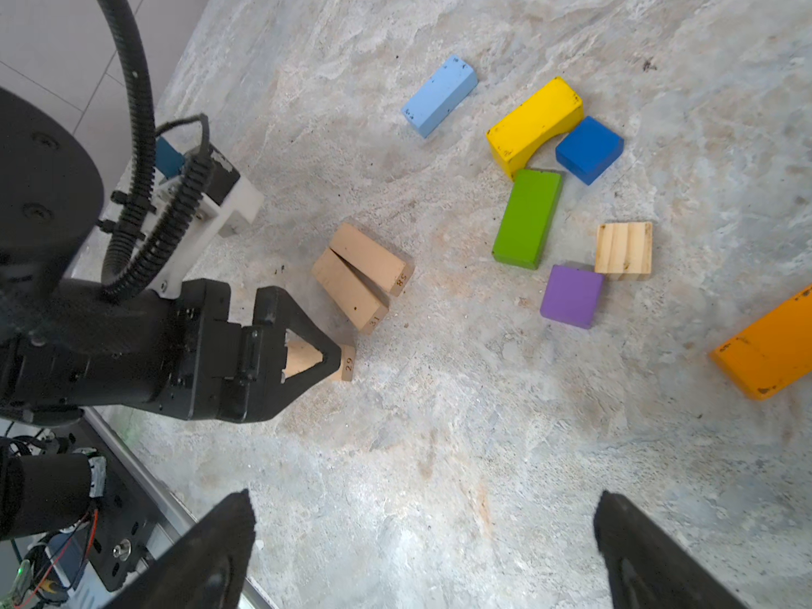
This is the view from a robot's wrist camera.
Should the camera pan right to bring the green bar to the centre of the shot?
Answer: Yes.
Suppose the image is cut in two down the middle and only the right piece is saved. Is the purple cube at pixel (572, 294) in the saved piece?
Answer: Yes.
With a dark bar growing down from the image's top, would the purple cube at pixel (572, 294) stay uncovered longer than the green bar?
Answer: Yes.
